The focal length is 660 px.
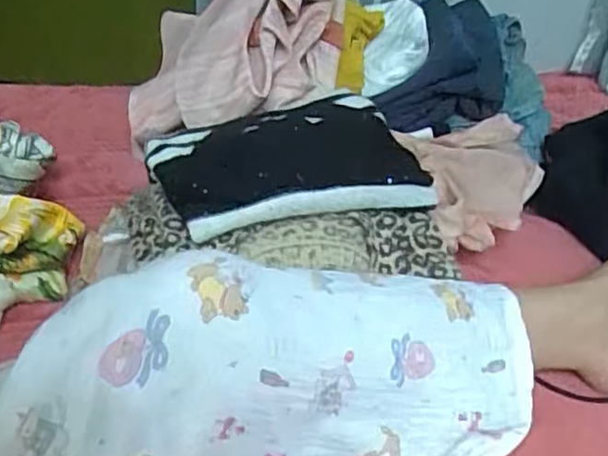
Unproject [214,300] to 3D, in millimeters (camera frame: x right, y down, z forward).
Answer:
(-54, 43, 395)

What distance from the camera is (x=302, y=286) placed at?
0.444 meters

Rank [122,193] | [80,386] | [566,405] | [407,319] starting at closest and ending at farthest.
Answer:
[80,386] < [407,319] < [566,405] < [122,193]

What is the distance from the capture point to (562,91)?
37.90 inches

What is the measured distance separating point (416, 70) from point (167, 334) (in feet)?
1.620

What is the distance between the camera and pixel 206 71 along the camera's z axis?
0.746m

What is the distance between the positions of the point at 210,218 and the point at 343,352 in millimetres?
147

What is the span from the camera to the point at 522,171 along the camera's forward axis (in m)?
0.708

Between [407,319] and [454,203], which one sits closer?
[407,319]

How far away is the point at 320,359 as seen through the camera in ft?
1.423

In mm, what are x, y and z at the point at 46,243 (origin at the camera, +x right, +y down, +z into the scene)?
(-267, 16, 667)

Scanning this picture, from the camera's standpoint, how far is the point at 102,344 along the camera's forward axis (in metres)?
0.382

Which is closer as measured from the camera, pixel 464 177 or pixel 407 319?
pixel 407 319

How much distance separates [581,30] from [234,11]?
569 mm

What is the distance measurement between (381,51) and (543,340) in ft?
1.214

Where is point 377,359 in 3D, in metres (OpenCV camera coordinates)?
(0.050, 0.091, 0.467)

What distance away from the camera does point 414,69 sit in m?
0.758

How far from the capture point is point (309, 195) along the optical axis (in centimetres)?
53.4

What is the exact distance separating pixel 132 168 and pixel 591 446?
0.592 metres

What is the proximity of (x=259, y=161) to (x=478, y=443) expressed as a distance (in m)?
0.289

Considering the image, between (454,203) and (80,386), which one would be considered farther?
(454,203)

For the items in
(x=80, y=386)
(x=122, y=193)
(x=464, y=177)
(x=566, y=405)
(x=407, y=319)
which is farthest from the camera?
(x=122, y=193)

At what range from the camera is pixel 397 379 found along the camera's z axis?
0.478 metres
